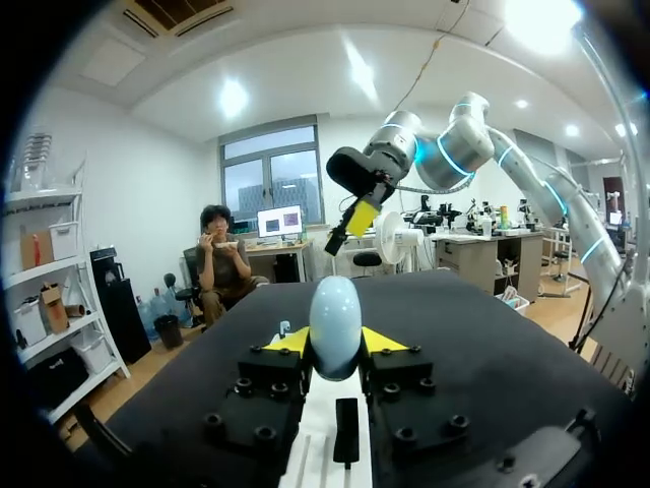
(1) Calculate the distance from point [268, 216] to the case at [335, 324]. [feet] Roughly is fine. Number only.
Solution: 8
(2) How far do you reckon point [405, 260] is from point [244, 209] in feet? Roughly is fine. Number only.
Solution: 9
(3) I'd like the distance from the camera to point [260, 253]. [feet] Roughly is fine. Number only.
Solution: 7
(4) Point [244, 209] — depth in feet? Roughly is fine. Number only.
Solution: 10
